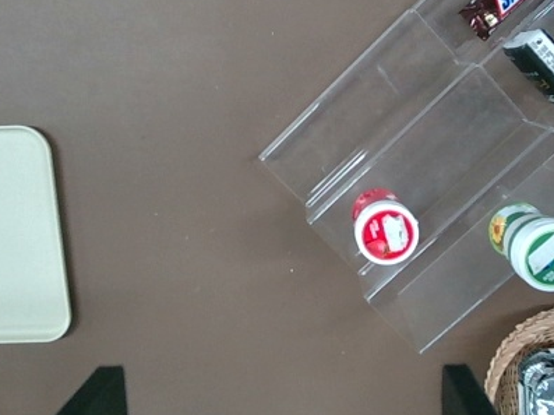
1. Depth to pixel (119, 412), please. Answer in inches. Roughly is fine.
6 in.
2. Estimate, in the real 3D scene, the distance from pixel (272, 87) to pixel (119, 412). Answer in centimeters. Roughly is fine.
I get 50 cm.
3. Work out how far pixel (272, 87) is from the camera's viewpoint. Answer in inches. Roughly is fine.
The camera is 24 in from pixel (272, 87).
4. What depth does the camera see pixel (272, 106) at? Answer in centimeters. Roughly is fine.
Looks like 61 cm.
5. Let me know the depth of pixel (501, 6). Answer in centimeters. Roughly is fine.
The camera is 47 cm from pixel (501, 6).
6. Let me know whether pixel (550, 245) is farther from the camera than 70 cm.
No.
